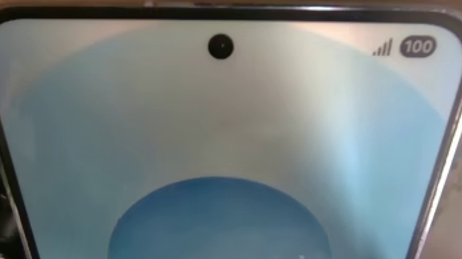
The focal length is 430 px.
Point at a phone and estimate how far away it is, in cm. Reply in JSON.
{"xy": [226, 132], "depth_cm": 6.7}
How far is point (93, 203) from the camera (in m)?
0.075
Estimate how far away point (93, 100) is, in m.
0.066
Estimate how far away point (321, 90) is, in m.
0.063
